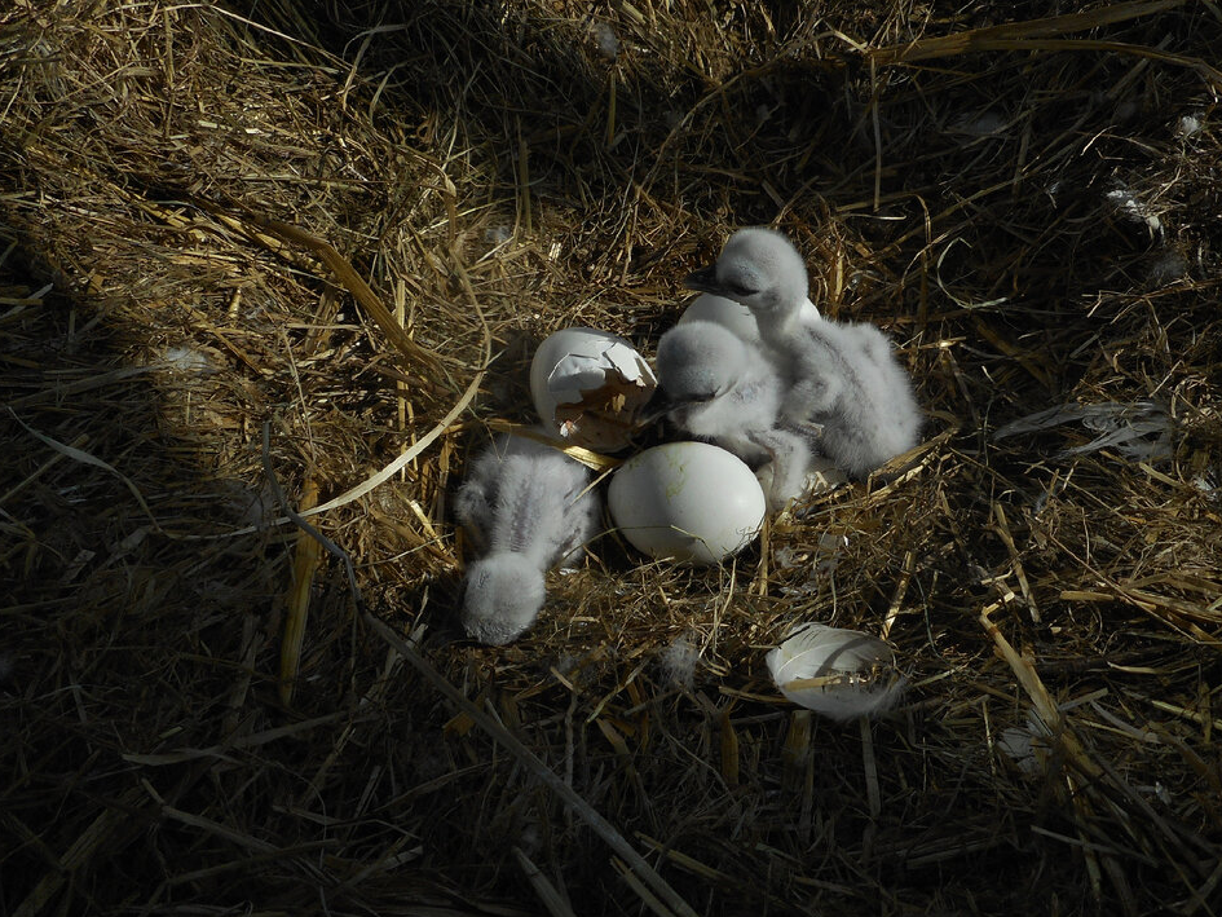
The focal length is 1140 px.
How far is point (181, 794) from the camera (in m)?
0.406
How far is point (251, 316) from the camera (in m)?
0.538
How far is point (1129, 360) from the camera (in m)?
0.553
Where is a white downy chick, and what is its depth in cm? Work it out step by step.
Location: (819, 356)
Edges: (728, 238), (896, 453)
Span in pixels = √((896 - 728)² + (453 - 238)²) = 273 px
Real span ≈ 12.8 cm
Distance = focal length · real span / span in pixels = 1140 · 12.8 / 273 = 53.5 cm
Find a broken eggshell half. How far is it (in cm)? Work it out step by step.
Location: (836, 671)
Edges: (766, 656), (904, 687)
Span in pixels = √((904 - 766)² + (687 - 656)²) = 141 px
Real span ≈ 5.9 cm
Distance = focal length · real span / span in pixels = 1140 · 5.9 / 141 = 47.7 cm
